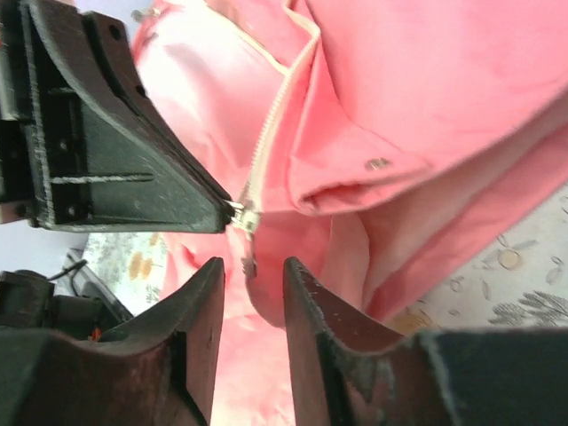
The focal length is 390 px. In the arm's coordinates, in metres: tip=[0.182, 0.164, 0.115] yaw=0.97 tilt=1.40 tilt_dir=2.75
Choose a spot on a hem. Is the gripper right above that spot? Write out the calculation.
Hem: pixel (262, 291)
Going straight down, the gripper lands at: (408, 302)
Gap right in the picture ≈ -0.013 m
Gap up in the picture ≈ -0.005 m (measured parallel to the ground, though from here the point appears above the landing spot)
Picture right, in the arm's axes = (cos(yaw), sin(yaw)) = (cos(0.97), sin(0.97)) = (0.565, 0.825)
Picture up, in the arm's axes = (-sin(yaw), cos(yaw)) = (-0.825, 0.565)
Move = gap right × picture right + gap up × picture up = -0.013 × (0.565, 0.825) + (-0.005) × (-0.825, 0.565) = (-0.003, -0.014) m
New position = tip + move = (0.182, 0.164) + (-0.003, -0.014) = (0.179, 0.150) m
Distance to move = √((-0.003)² + (-0.014)²) = 0.014 m
Lined up (within 0.02 m)? 0.014 < 0.02, so yes
